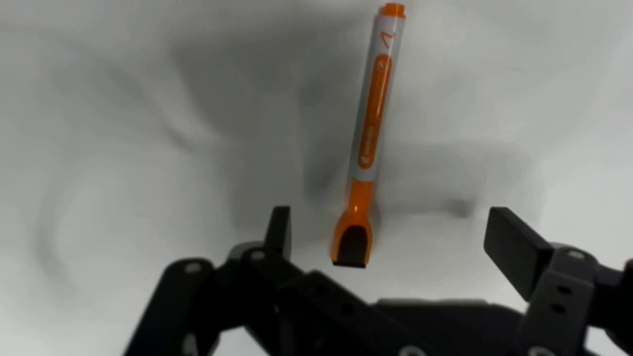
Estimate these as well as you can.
So how far away from us is the surface at (282, 125) in this picture? Measure in m.
approximately 0.165 m
What's nearer the camera in this picture, the surface at (151, 263) or the surface at (328, 45)?
the surface at (328, 45)
The pen at (372, 123) vs the surface at (457, 329): how much deeper into the scene is the first? Measure in m.
approximately 0.071 m
What's the range from the camera to the surface at (176, 111)? Measure in m.
approximately 0.160 m
Checking: how far is the surface at (562, 149) from my camera right now? Measure in m.
approximately 0.175 m
